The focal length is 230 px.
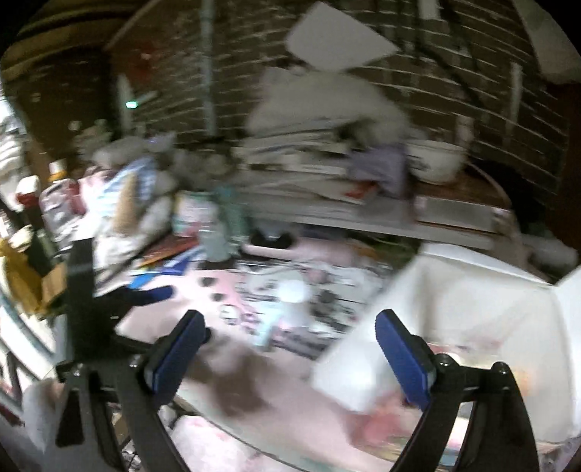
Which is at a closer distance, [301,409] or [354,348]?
[354,348]

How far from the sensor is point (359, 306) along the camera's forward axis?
1.004 feet

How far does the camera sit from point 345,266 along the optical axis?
366mm

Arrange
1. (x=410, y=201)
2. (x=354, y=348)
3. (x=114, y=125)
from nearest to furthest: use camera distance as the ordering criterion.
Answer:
1. (x=354, y=348)
2. (x=410, y=201)
3. (x=114, y=125)

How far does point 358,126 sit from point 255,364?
47.9 cm

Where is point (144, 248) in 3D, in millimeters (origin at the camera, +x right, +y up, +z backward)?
(-304, -22, -412)

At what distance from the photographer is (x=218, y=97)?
0.73 meters

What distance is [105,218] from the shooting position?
33.5 centimetres

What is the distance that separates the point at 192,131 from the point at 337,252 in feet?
2.82

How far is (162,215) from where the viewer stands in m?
0.41

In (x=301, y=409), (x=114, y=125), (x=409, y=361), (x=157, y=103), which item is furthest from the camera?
(x=114, y=125)

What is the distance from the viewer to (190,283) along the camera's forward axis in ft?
1.17

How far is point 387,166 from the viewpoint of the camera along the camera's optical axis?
352mm

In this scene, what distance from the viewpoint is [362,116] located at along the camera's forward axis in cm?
41.5

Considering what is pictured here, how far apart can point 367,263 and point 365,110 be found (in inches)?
12.14

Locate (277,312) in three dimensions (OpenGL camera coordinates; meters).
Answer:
(-0.017, -0.103, -0.303)

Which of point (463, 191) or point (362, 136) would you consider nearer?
point (463, 191)

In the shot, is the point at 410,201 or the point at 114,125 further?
the point at 114,125

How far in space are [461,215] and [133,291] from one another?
455 mm

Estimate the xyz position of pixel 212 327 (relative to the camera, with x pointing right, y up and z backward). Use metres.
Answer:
(-0.105, -0.123, -0.282)

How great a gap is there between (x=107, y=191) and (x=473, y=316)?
0.58 m

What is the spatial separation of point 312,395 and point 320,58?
2.458 ft

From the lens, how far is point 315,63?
530mm
